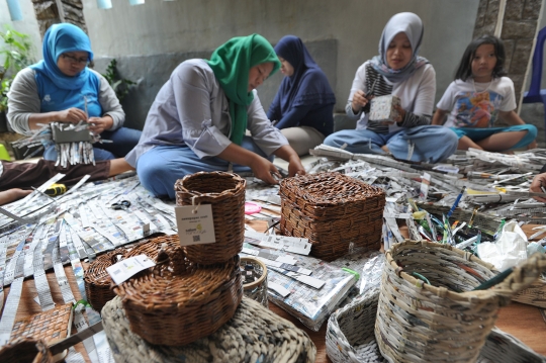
1. Tell me how wide the woven newspaper basket located at column 180, row 297 is.
~164 mm
2. From this photo, how wide is the square woven basket located at column 332, row 212?
~199 mm
3. Looking at this photo, what's the depth of the woven newspaper basket located at column 180, row 297?
~484 mm
4. Is the price tag on basket located at column 128, row 267 farther from the camera than the plastic bag located at column 506, row 248, or is it the other way around?
the plastic bag
